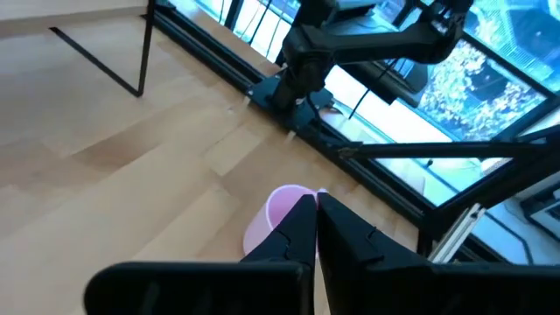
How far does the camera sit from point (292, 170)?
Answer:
Roughly 0.485 m.
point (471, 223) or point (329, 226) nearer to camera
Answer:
Point (329, 226).
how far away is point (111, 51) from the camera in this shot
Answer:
Roughly 0.471 m.
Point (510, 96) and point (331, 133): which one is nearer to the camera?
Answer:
Point (331, 133).
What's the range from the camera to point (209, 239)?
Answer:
Roughly 0.340 m.
